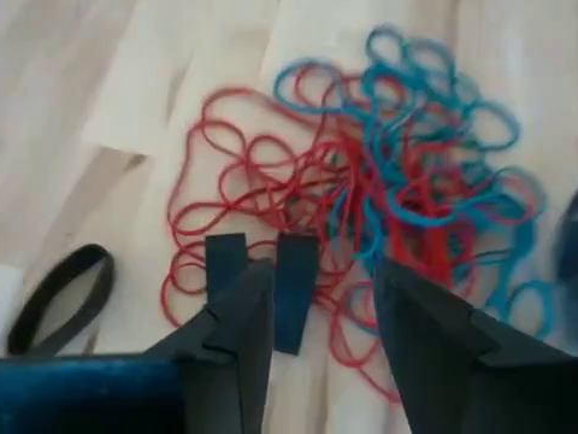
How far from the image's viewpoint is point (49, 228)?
7.77 inches

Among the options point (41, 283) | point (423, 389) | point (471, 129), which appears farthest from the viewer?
point (471, 129)

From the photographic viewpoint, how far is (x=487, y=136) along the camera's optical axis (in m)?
0.245

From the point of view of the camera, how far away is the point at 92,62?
232 millimetres

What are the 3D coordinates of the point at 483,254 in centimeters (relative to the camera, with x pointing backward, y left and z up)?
(-21.4, -10.7, -2.1)

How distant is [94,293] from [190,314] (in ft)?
0.150

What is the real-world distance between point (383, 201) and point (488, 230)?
6.7 cm

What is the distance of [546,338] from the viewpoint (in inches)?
8.09

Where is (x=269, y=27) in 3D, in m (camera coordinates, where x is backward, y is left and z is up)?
(-0.255, 0.013, 0.124)

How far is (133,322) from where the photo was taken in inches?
7.36

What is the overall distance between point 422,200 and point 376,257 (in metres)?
0.037

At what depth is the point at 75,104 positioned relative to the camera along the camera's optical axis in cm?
22.1

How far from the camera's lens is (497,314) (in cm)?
20.6

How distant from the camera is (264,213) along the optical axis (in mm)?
209

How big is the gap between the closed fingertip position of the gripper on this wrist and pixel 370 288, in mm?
101

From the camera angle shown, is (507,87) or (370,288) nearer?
(370,288)

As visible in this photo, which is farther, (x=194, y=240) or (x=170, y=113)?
(x=170, y=113)

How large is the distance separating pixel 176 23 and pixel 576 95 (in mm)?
273

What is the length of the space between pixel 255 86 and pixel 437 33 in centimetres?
13.6

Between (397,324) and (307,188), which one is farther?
(307,188)

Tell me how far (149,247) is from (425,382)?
159mm

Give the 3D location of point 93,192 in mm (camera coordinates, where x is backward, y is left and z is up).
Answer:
(-206, 103, 13)

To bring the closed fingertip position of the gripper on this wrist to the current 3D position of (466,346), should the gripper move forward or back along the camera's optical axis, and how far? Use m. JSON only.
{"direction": "back", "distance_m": 0.047}

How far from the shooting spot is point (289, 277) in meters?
0.183

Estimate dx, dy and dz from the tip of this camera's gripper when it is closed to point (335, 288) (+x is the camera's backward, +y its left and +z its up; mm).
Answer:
(-92, -13, -19)

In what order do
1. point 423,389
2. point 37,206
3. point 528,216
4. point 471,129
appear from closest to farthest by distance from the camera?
point 423,389 < point 37,206 < point 528,216 < point 471,129

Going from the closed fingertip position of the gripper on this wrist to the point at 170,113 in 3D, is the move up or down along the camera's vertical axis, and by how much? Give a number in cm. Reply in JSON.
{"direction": "up", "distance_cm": 7.8}
